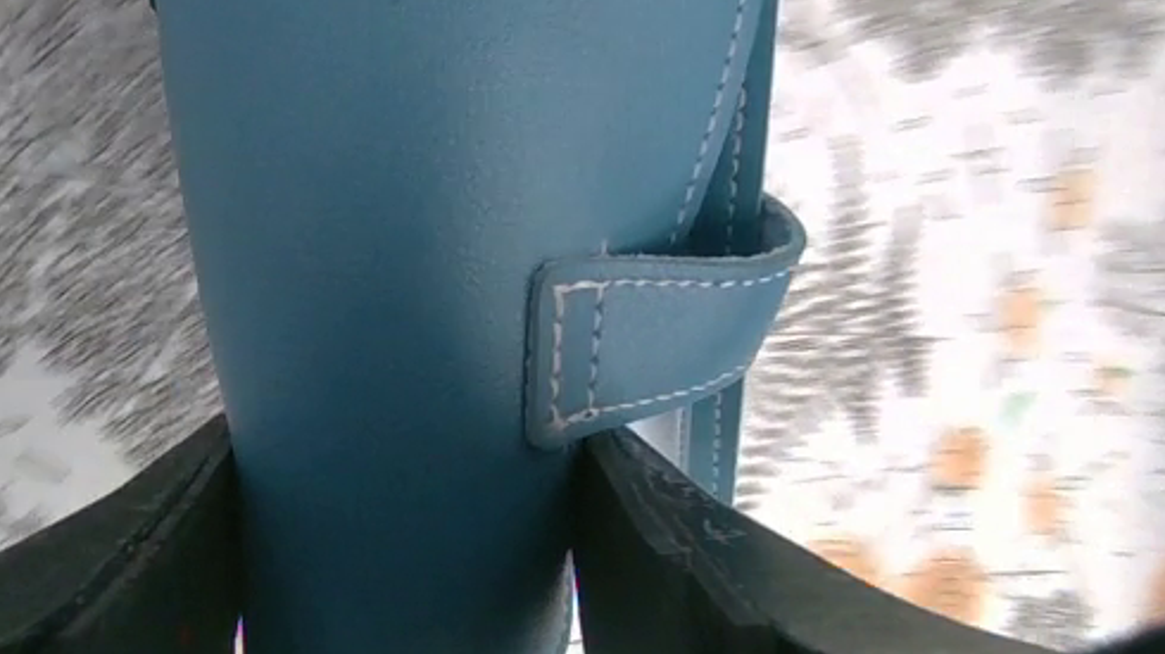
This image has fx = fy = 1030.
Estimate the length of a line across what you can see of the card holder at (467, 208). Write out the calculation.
Real span ≈ 7.2 cm
Edges: (203, 305), (793, 267)
Apparent span = sqrt((793 - 203)^2 + (305 - 267)^2) = 591 px
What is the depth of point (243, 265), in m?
0.112
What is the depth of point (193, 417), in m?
0.197
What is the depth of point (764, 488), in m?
0.249
